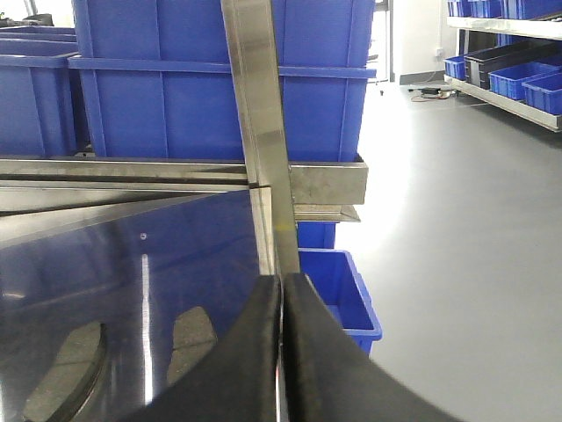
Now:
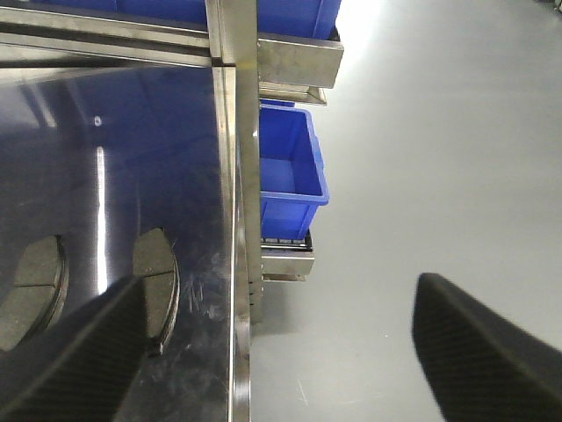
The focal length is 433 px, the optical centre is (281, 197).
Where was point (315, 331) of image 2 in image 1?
out of view
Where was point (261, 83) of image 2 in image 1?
[296, 205]
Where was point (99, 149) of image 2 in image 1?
[144, 255]
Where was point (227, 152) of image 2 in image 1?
[265, 246]
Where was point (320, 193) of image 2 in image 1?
[371, 327]
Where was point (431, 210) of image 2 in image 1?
[503, 354]
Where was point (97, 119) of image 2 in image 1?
[142, 234]
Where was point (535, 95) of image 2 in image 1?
out of view
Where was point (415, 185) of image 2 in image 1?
[478, 328]
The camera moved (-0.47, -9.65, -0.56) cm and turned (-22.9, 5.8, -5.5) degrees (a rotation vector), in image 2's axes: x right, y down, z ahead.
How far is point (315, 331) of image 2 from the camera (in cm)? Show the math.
In image 1: out of view, so can't triangulate
Depth ≈ 128.6 cm
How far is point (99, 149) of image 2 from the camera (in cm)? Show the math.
In image 1: (144, 255)
Lens distortion: small
Without the rotation = (144, 255) rotated by (22.9, -5.8, 5.5) degrees = (91, 61)
Parallax in y = 61 - 149 = -88 px
Pixels from centre = 61 - 197 = -136 px
Depth = (focal length * move down - pixels from centre * move ahead) / parallax = (433 * (-9.65) - (-136) * (-0.56)) / (-88) = (-4178.45 - 76.16) / (-88) = -4254.61 / (-88) = 48.3 cm
